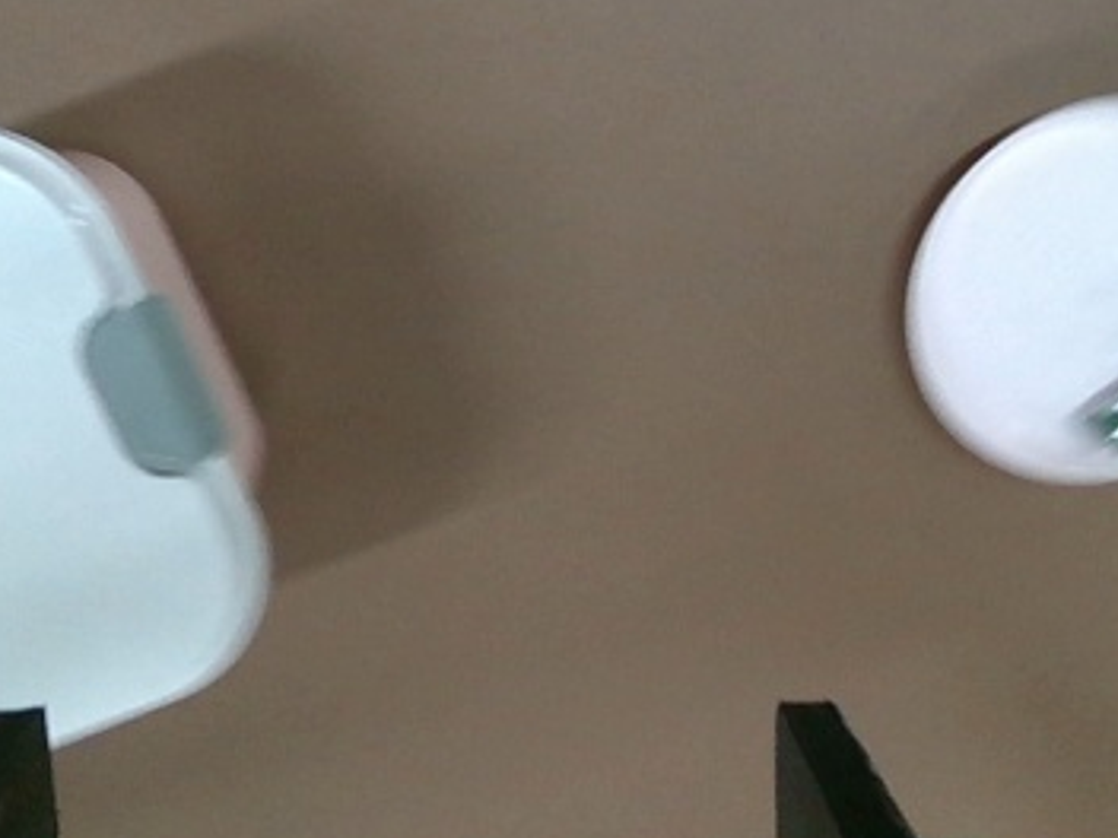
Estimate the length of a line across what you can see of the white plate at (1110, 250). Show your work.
Actual size ≈ 18.7 cm
Opposite edges: (1110, 96), (1110, 480)
Size in pixels = 480 - 96 = 384 px
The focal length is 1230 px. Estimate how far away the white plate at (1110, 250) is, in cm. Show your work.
Depth = focal length · actual size / size in pixels = 1230 · 18.7 / 384 = 59.9 cm
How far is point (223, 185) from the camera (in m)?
0.59
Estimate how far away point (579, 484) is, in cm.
62.2
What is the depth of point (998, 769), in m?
0.66
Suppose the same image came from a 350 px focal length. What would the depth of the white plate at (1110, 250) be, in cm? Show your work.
Depth = focal length · actual size / size in pixels = 350 · 18.7 / 384 = 17.0 cm
